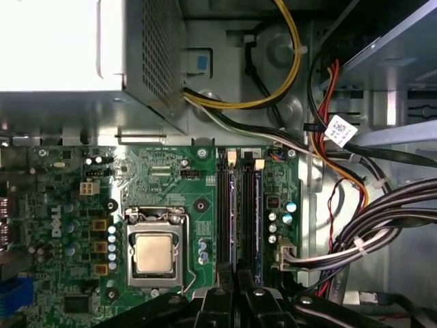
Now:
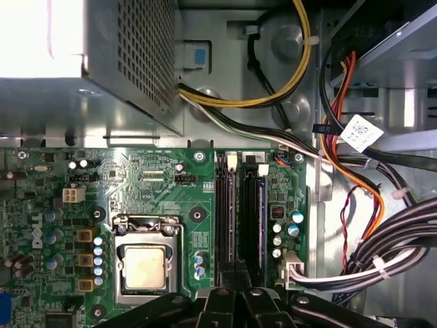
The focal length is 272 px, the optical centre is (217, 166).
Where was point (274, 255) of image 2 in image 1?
[270, 241]
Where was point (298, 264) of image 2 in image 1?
[291, 248]
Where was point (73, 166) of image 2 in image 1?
[89, 162]
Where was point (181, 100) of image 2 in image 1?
[185, 102]
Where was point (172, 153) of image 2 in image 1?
[178, 150]
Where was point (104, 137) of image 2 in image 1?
[115, 136]
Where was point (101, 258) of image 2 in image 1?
[114, 245]
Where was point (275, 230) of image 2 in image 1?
[271, 218]
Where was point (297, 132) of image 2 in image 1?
[290, 131]
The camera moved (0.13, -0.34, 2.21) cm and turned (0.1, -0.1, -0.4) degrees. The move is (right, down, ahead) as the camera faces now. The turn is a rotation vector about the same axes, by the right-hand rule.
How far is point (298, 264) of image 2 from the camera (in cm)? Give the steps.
Same point in image 1: (291, 248)
Lens distortion: small
Without the rotation = (291, 248) rotated by (-0.1, 0.1, 0.4) degrees = (291, 249)
Parallax in y = 249 - 264 = -15 px
Pixels from centre = 249 - 166 = 83 px
Depth = (focal length × move down - pixels from centre × move ahead) / parallax = (272 × (-0.34) - 83 × 2.21) / (-15) = (-92.48 - 183.43) / (-15) = -275.91 / (-15) = 18.4 cm
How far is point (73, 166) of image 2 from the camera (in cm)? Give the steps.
Same point in image 1: (89, 162)
Lens distortion: small
Without the rotation = (89, 162) rotated by (-0.1, 0.1, 0.4) degrees = (90, 162)
Parallax in x = 90 - 73 = 17 px
Pixels from centre = 90 - 217 = -127 px
Depth = (focal length × move right - pixels from centre × move ahead) / parallax = (272 × 0.13 - (-127) × 2.21) / 17 = (35.36 - (-280.67)) / 17 = 316.03 / 17 = 18.6 cm
